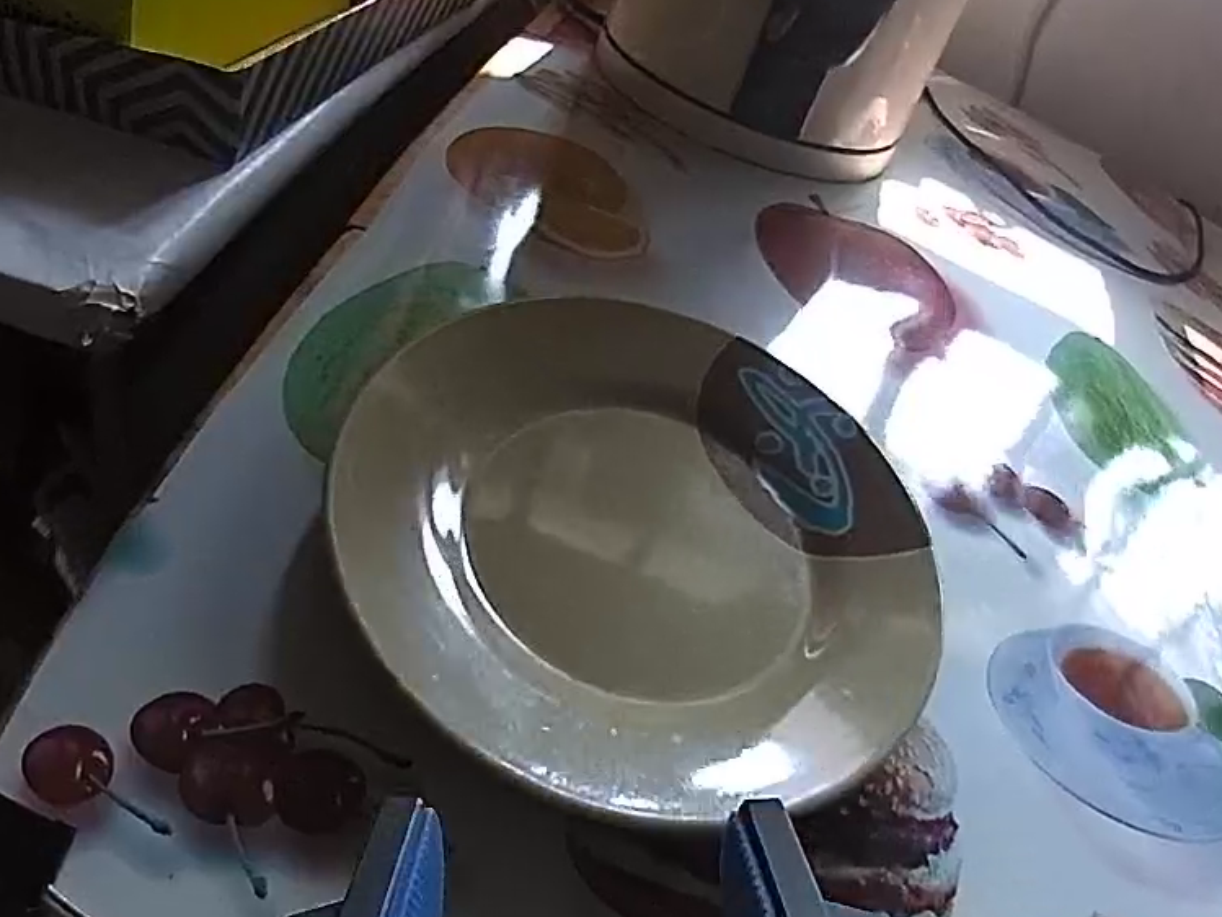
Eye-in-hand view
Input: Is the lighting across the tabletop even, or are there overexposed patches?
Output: Uneven, with overexposed sunlit patches
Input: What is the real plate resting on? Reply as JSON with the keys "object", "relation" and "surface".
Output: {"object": "plate", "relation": "on", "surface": "table covered with a fruit-print cloth"}
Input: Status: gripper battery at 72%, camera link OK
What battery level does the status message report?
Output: 72%
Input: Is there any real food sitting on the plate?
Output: No, it's empty.
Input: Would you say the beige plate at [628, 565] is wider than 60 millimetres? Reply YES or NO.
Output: YES.
